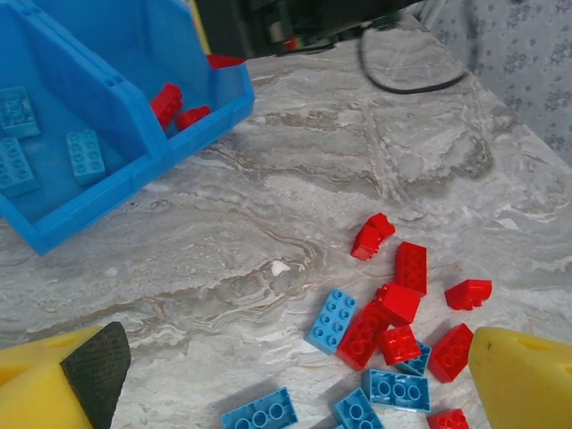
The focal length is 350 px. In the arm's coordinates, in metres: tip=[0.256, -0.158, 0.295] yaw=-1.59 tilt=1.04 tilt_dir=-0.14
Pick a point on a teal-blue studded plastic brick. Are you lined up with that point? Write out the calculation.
Teal-blue studded plastic brick: pixel (390, 389)
Going straight down, the gripper lands at: (234, 413)
Gap right in the image ≈ 0.150 m
Gap up in the image ≈ 0.025 m
Image right, in the arm's axes = (cos(yaw), sin(yaw)) = (cos(-1.59), sin(-1.59)) = (-0.019, -1.000)
Image up, in the arm's axes = (-sin(yaw), cos(yaw)) = (1.000, -0.019)
Move = gap right * image right + gap up * image up = 0.150 * (-0.019, -1.000) + 0.025 * (1.000, -0.019) = (0.022, -0.150) m
Target = tip + move = (0.256, -0.158) + (0.022, -0.150) = (0.278, -0.308) m
Length of the move = sqrt(0.022^2 + (-0.150)^2) = 0.152 m
Lined up (within 0.02 m)? 0.152 >= 0.02, so no
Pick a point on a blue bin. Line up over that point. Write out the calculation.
Blue bin: pixel (92, 62)
Going straight down, the gripper lands at: (234, 413)
Gap right in the image ≈ -0.183 m
Gap up in the image ≈ 0.305 m
Image right, in the arm's axes = (cos(yaw), sin(yaw)) = (cos(-1.59), sin(-1.59)) = (-0.019, -1.000)
Image up, in the arm's axes = (-sin(yaw), cos(yaw)) = (1.000, -0.019)
Move = gap right * image right + gap up * image up = -0.183 * (-0.019, -1.000) + 0.305 * (1.000, -0.019) = (0.308, 0.177) m
Target = tip + move = (0.256, -0.158) + (0.308, 0.177) = (0.564, 0.019) m
Length of the move = sqrt(0.308^2 + 0.177^2) = 0.355 m
Lined up to begin with (within 0.02 m)? 0.355 >= 0.02, so no
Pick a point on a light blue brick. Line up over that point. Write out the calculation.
Light blue brick: pixel (328, 330)
Going straight down, the gripper lands at: (234, 413)
Gap right in the image ≈ 0.090 m
Gap up in the image ≈ 0.079 m
Image right, in the arm's axes = (cos(yaw), sin(yaw)) = (cos(-1.59), sin(-1.59)) = (-0.019, -1.000)
Image up, in the arm's axes = (-sin(yaw), cos(yaw)) = (1.000, -0.019)
Move = gap right * image right + gap up * image up = 0.090 * (-0.019, -1.000) + 0.079 * (1.000, -0.019) = (0.077, -0.092) m
Target = tip + move = (0.256, -0.158) + (0.077, -0.092) = (0.333, -0.250) m
Length of the move = sqrt(0.077^2 + (-0.092)^2) = 0.120 m
Lined up to begin with (within 0.02 m)? 0.120 >= 0.02, so no
